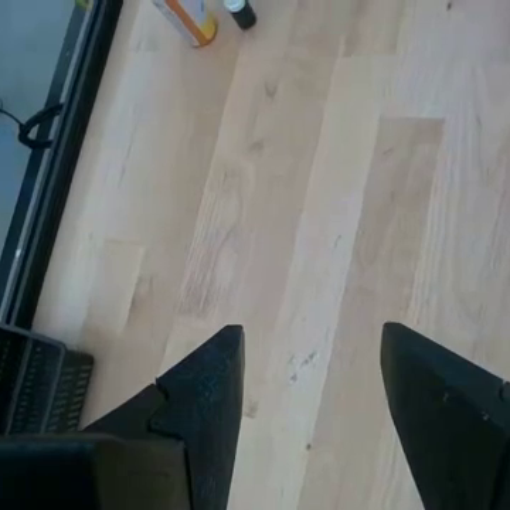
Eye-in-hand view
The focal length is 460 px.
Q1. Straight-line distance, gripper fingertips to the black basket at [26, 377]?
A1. Around 41.8 centimeters

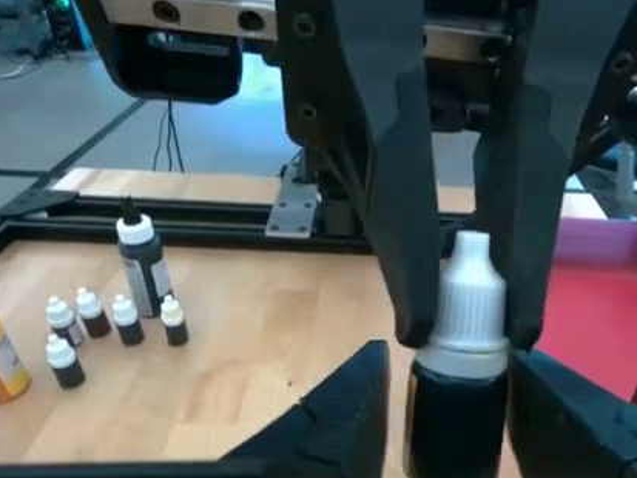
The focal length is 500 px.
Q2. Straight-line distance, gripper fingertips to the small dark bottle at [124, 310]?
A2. Around 39.0 centimeters

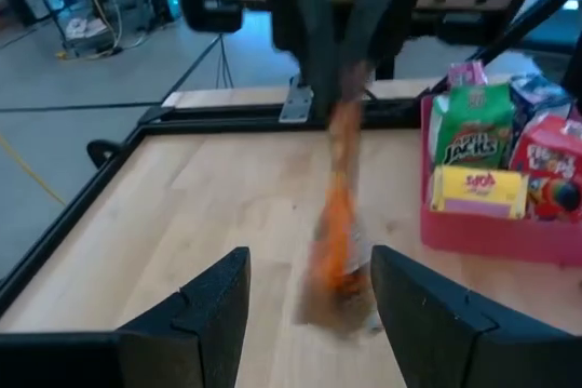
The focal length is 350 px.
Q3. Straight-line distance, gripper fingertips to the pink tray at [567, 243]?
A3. Around 35.7 centimeters

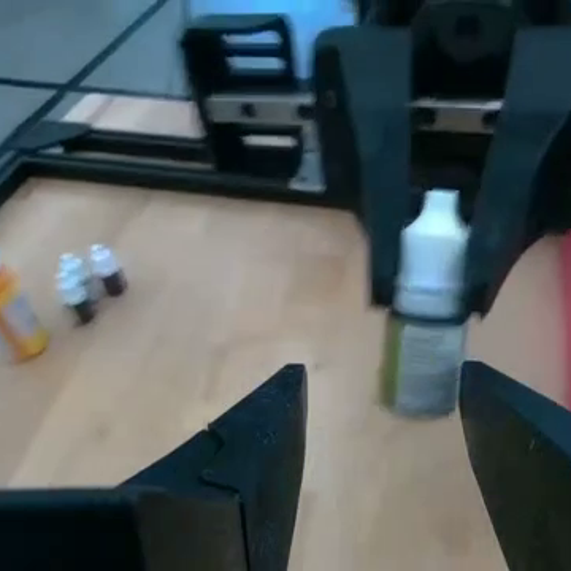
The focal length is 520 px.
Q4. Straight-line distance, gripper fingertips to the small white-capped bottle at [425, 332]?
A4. Around 1.4 centimeters

